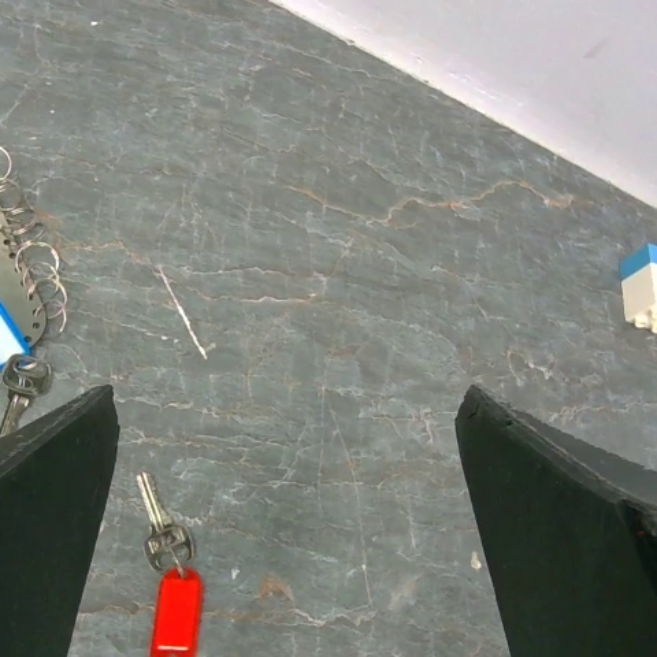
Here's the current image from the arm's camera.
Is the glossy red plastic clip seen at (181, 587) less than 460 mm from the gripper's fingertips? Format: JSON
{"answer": true}
